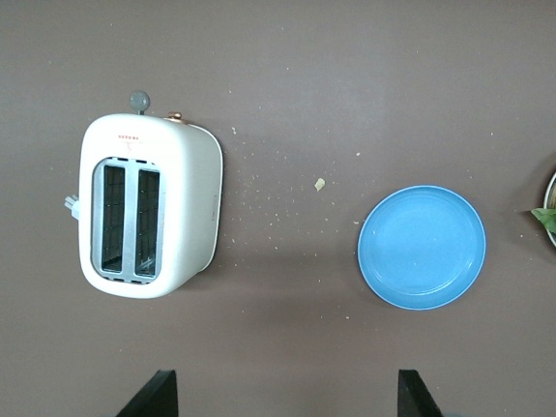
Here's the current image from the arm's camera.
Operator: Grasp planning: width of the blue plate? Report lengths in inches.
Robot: 7.8
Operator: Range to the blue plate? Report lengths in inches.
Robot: 23.6
